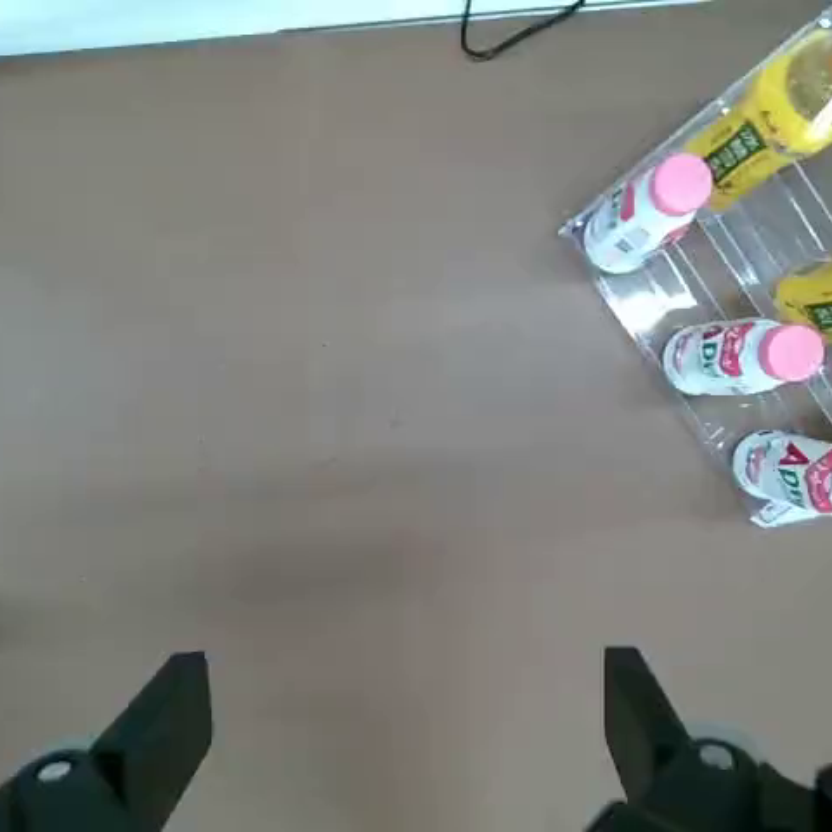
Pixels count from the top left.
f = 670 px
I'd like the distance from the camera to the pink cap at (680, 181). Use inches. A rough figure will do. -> Roughly 18 in from the viewpoint.
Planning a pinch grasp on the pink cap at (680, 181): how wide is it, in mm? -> I'd put it at 41 mm.
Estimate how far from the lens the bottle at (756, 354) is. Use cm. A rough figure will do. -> It's about 48 cm away.
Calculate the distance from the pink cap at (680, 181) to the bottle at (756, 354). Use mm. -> About 133 mm.
